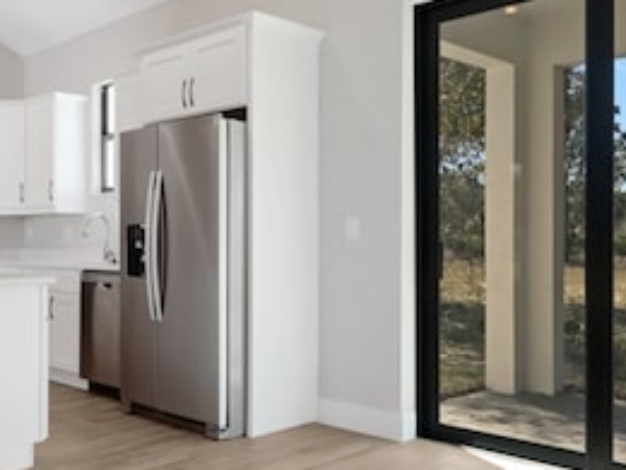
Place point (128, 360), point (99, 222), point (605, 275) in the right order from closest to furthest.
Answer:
point (605, 275), point (128, 360), point (99, 222)

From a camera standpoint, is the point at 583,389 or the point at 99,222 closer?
the point at 583,389

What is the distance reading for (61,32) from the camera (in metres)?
6.38

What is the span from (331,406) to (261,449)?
2.39 feet

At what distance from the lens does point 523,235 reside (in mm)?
4192

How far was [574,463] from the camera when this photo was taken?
3882 mm

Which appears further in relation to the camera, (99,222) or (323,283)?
(99,222)

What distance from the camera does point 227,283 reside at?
419 centimetres

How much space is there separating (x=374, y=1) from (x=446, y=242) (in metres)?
1.39

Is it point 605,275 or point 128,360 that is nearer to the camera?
point 605,275

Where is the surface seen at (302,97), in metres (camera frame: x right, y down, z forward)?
(-0.09, -0.79, 4.58)

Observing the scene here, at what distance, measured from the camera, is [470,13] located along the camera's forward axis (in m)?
4.32

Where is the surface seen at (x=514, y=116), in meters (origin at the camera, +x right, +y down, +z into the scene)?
(0.98, -0.59, 4.29)

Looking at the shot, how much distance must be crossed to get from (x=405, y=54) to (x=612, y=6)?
3.18ft

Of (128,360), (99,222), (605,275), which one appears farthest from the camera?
(99,222)

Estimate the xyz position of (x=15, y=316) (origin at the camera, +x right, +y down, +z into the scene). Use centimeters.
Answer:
(-135, 37, 327)

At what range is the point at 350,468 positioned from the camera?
3668 mm

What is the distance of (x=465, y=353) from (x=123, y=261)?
2.04 metres

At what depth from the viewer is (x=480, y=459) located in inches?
157

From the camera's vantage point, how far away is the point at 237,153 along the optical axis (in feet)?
13.9

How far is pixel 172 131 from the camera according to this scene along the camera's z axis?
14.3 feet

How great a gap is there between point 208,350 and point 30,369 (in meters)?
1.11

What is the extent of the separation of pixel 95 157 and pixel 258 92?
244 centimetres
